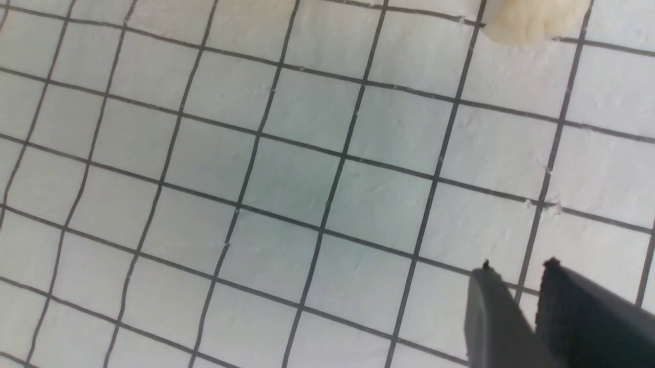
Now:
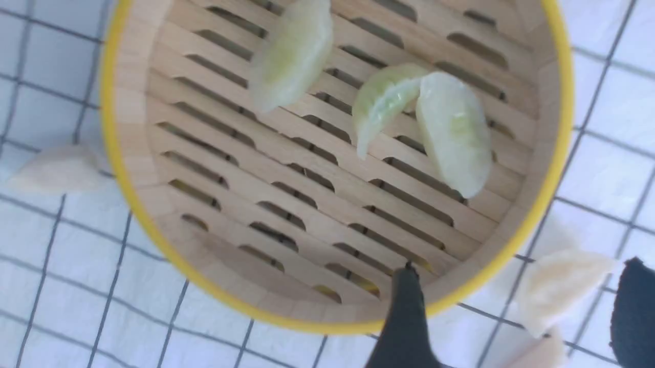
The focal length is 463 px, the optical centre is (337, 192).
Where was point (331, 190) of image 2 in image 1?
out of view
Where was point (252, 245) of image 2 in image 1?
out of view
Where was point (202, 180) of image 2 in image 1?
out of view
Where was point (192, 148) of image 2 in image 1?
out of view
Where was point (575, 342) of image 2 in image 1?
out of view
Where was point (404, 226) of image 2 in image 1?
out of view
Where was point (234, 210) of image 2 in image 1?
out of view
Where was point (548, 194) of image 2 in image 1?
out of view
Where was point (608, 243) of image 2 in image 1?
out of view
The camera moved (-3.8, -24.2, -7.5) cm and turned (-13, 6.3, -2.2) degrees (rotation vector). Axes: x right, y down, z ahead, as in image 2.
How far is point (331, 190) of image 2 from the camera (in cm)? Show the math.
In image 1: out of view, so can't triangulate
Depth ≈ 25.9 cm
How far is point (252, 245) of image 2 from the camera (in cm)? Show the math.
In image 1: out of view, so can't triangulate
Depth ≈ 26.6 cm
